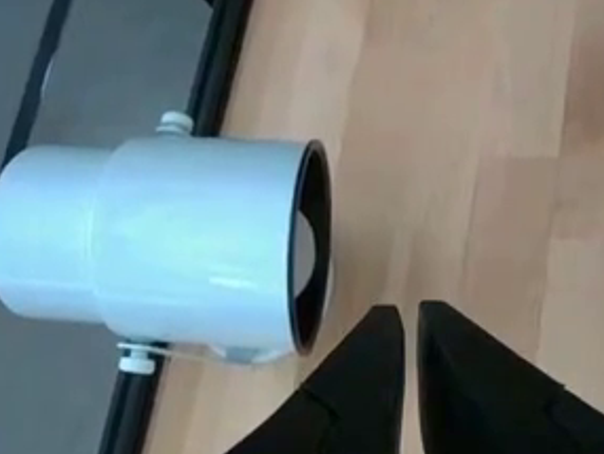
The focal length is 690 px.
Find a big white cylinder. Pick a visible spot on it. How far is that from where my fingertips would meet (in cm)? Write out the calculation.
Where the fingertips would meet: pixel (414, 334), depth ≈ 11.0 cm
Big white cylinder: pixel (159, 239), depth ≈ 30.2 cm
Forward = object depth − fingertip depth = 30.2 − 11.0 = 19.2 cm
Right of the fingertips ≈ -9.4 cm
Down from the fingertips ≈ -0.8 cm
Straight-line distance = √(forward² + right² + down²) = √(19.2² + (-9.4)² + (-0.8)²) = 21.4 cm
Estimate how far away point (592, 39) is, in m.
0.415
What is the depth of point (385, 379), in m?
0.077
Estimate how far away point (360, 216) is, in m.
0.437
